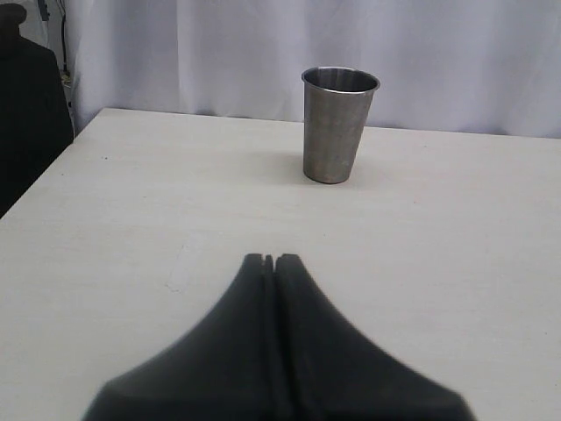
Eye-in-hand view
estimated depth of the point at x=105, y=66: 63.7 centimeters
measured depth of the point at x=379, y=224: 46.4 centimeters
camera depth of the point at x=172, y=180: 51.1 centimeters
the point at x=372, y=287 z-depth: 38.3 centimeters
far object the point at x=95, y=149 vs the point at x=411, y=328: the point at x=95, y=149
